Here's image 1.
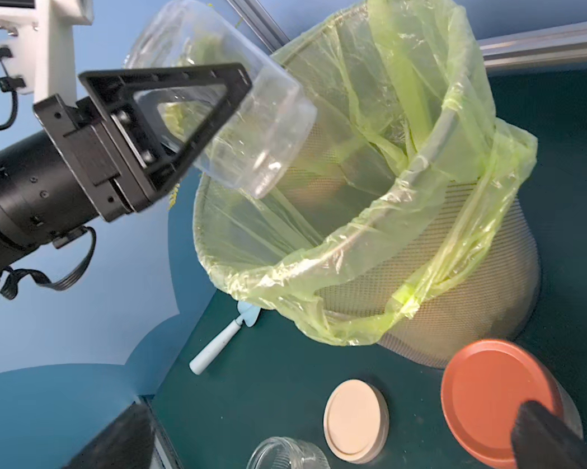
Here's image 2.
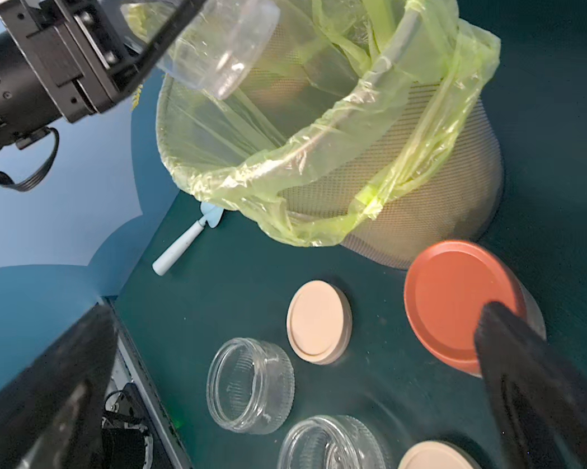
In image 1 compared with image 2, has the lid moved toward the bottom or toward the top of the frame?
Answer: toward the bottom
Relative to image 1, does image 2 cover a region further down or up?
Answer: down
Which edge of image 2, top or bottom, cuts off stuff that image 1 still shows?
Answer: top
